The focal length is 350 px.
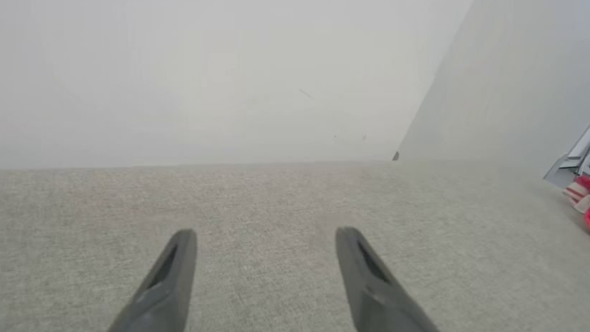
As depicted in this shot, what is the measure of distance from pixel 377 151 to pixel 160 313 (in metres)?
0.654

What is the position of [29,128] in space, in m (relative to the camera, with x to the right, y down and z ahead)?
(-0.274, -0.039, 0.340)

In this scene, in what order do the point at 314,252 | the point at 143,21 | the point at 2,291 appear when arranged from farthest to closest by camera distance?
1. the point at 143,21
2. the point at 314,252
3. the point at 2,291

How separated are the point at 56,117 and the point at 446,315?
39.1cm

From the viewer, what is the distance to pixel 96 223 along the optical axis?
18.5cm

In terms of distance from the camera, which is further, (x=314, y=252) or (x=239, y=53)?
(x=239, y=53)

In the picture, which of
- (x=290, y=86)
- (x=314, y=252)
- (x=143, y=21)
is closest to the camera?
(x=314, y=252)

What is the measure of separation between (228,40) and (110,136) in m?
0.176

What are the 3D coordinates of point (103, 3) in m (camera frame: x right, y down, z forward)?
(-0.180, -0.152, 0.320)

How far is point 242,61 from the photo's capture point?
0.435m

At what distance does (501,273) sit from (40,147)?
0.438m

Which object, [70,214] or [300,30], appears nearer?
[70,214]

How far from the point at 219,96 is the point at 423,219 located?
0.285m

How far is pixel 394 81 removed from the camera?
23.84 inches

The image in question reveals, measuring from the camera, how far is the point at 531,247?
29.3 centimetres

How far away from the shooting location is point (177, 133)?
43.8 centimetres

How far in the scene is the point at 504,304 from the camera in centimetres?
21.5

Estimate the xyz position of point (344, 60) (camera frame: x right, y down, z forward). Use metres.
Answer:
(0.070, -0.152, 0.524)

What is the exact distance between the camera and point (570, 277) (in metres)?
0.267

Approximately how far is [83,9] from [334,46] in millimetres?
311

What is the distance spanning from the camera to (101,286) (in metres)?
0.152

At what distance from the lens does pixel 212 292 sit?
16.5 cm

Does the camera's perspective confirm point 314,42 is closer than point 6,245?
No
